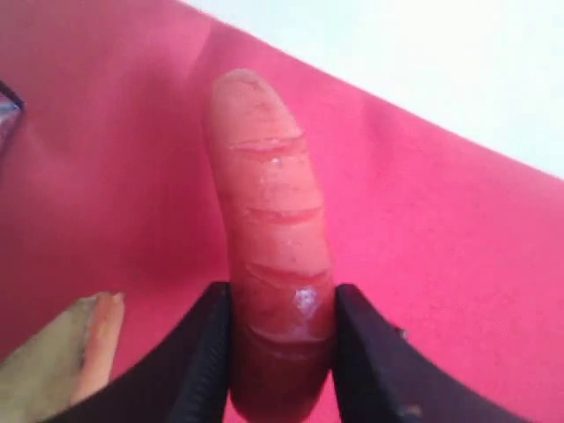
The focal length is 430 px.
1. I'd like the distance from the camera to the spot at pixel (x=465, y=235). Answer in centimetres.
Roughly 16.0 cm
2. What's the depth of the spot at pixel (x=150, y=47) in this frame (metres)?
Roughly 0.161 m
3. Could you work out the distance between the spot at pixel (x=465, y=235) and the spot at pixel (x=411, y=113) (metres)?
Roughly 0.050 m
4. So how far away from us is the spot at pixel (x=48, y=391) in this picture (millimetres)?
Roughly 114 mm
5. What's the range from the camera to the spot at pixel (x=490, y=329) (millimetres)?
Roughly 155 mm
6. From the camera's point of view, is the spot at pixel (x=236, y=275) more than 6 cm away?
Yes
